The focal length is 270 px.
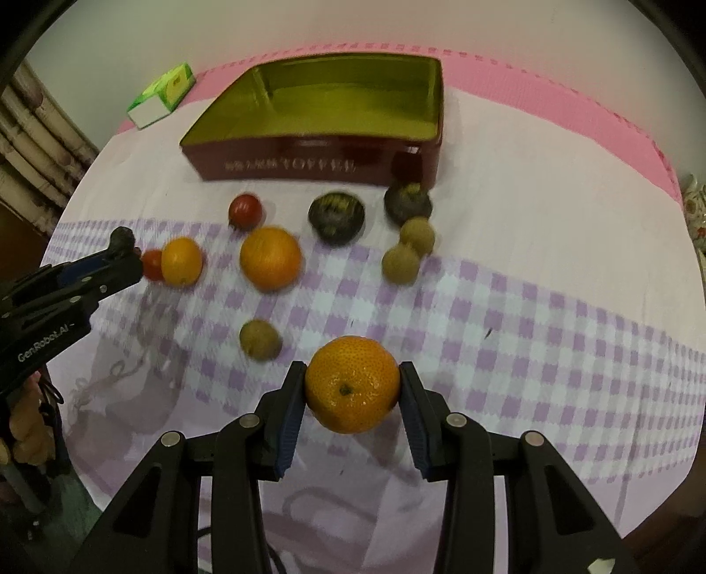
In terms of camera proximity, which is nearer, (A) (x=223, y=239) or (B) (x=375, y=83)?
(A) (x=223, y=239)

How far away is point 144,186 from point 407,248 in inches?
13.42

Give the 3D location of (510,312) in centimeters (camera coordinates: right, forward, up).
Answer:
(10.5, 15.8, -0.8)

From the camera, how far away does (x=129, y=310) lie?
0.643 ft

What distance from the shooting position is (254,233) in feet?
0.55

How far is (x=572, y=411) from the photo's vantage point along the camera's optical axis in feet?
0.43

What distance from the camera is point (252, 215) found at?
18.9 cm

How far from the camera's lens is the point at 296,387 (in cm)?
9.7

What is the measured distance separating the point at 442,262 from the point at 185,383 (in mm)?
203

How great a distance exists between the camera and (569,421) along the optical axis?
12.9 centimetres

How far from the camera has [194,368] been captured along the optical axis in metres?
0.17

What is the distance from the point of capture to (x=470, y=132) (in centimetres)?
21.3

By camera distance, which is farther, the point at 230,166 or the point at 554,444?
the point at 230,166

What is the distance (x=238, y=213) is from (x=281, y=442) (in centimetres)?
16.7

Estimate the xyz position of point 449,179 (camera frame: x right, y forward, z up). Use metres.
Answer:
(0.079, 0.196, 0.098)

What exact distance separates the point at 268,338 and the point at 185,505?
114 millimetres
